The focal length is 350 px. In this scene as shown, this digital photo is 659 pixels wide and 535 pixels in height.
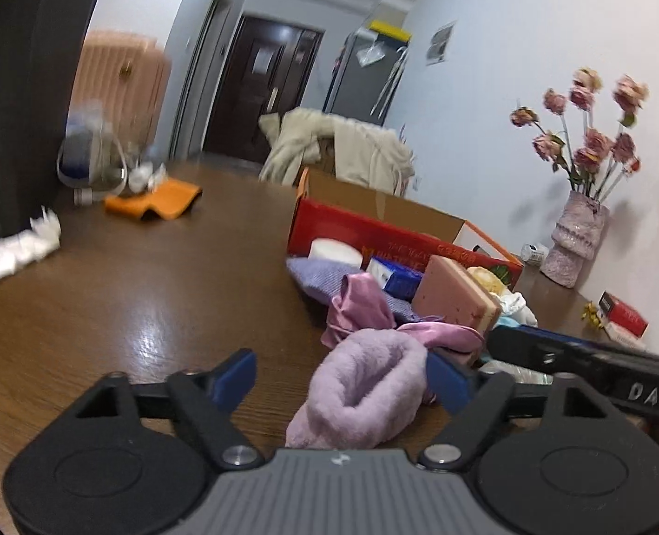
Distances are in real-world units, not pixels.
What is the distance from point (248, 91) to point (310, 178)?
4345mm

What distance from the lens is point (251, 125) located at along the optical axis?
4.38 meters

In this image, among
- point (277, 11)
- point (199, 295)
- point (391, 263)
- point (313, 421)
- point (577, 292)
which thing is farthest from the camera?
point (277, 11)

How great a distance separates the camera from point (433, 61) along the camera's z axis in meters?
2.06

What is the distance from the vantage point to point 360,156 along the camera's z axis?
1.22m

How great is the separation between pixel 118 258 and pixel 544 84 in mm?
1393

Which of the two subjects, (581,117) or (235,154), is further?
(235,154)

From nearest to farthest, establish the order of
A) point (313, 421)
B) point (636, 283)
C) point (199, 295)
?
1. point (313, 421)
2. point (199, 295)
3. point (636, 283)

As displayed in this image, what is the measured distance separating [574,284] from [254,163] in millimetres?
4366

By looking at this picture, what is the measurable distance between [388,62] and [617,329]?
2931mm

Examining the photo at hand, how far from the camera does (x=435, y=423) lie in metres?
0.22

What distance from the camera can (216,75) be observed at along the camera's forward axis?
3861 mm

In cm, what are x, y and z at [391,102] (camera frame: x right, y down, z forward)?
(54.8, -149.6, 286.6)

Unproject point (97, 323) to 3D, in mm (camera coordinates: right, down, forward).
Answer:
(-163, 39, 202)

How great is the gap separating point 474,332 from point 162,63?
645 millimetres

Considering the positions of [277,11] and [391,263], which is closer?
[391,263]

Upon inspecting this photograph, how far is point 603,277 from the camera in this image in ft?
2.25

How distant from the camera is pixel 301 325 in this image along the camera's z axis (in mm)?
285

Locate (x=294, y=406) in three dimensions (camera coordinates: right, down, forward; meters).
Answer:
(-0.022, 0.086, 0.202)

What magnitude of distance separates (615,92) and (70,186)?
3.186 ft

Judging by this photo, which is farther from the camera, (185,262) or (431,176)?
(431,176)

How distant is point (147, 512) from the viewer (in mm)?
39

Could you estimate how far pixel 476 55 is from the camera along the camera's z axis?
59.25 inches
